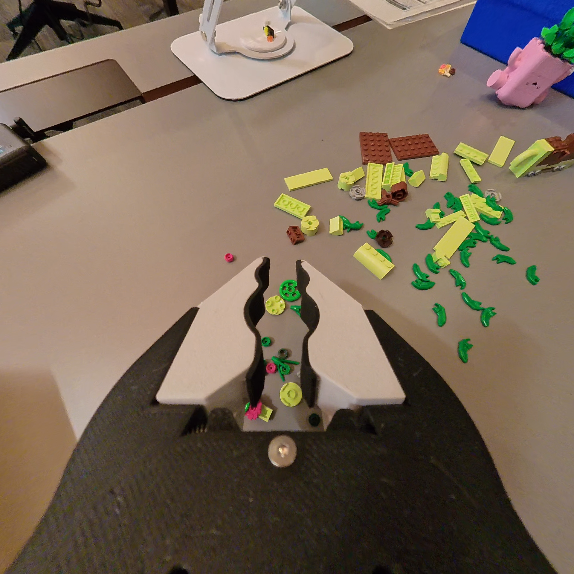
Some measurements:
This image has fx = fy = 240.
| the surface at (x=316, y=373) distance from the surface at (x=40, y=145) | 37.7cm |
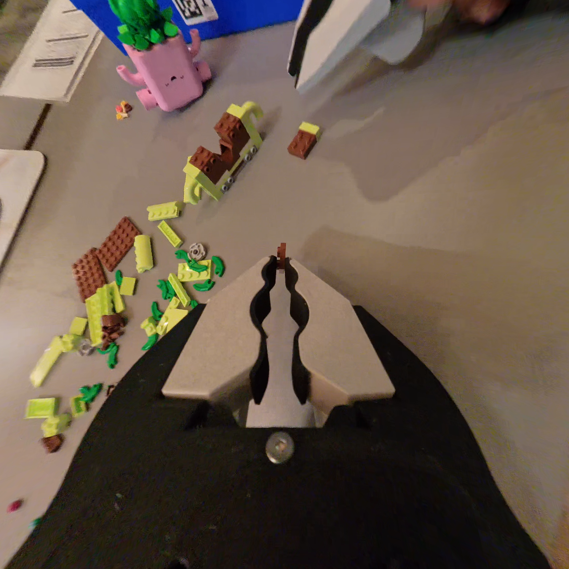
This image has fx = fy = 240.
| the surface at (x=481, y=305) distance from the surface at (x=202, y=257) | 19.2cm |
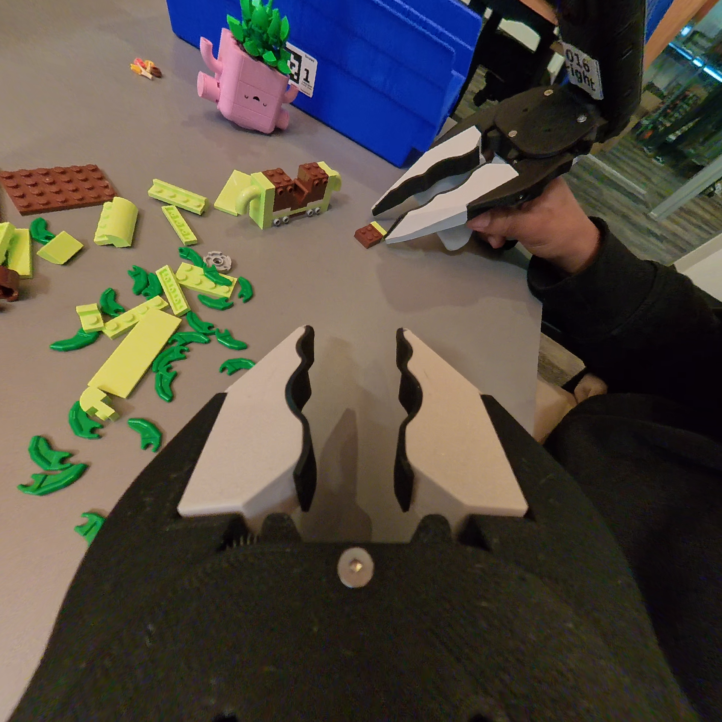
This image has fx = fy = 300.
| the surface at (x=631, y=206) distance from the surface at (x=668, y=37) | 157.3cm |
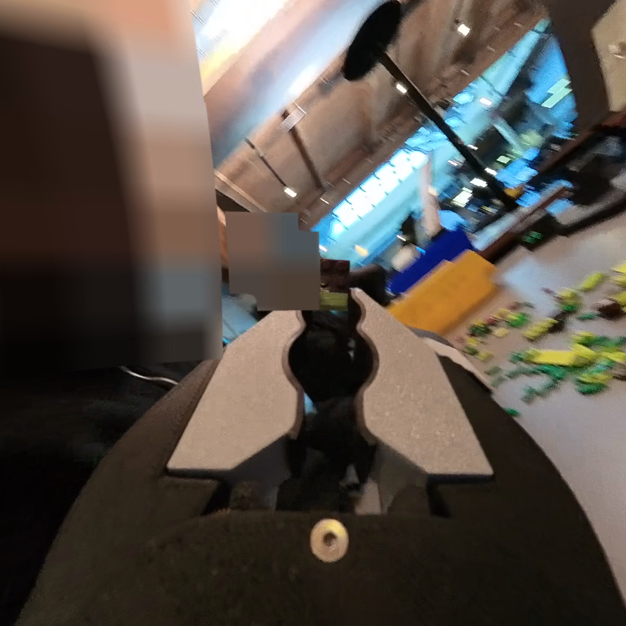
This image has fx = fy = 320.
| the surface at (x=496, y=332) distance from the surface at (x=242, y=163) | 436.6cm |
